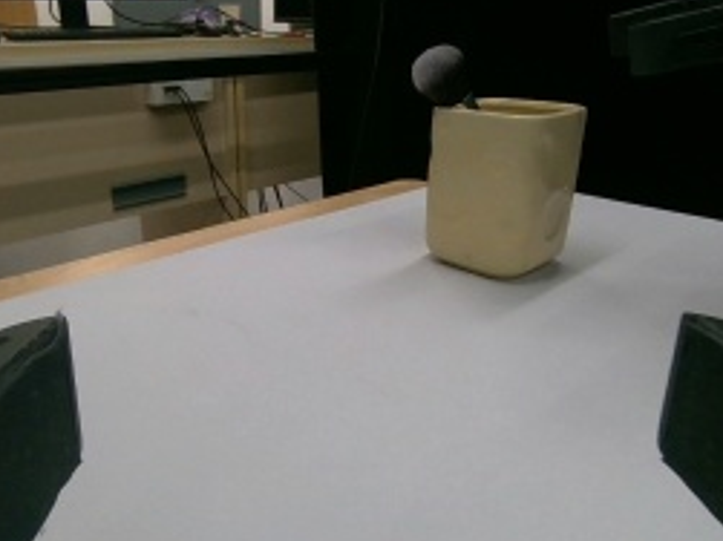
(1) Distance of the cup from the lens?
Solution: 0.387 m
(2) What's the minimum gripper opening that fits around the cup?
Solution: 0.096 m
